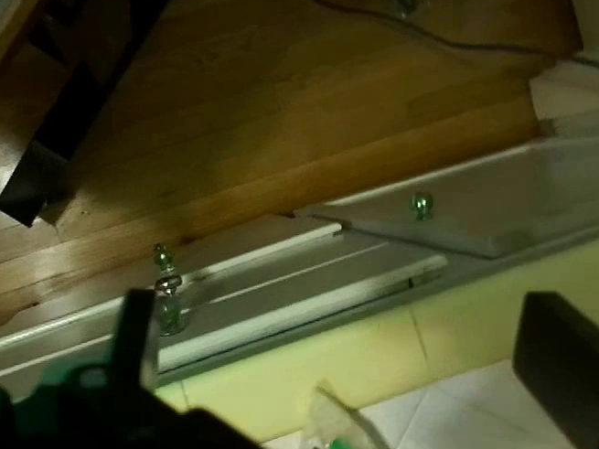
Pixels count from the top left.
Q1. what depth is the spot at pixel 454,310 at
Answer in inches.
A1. ~17.7 in

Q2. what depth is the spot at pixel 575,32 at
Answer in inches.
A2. ~59.7 in

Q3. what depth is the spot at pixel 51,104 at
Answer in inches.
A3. ~50.3 in

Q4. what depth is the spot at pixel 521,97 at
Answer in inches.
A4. ~59.0 in

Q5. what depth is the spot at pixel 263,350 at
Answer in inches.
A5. ~17.1 in

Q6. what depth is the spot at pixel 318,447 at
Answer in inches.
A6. ~16.3 in

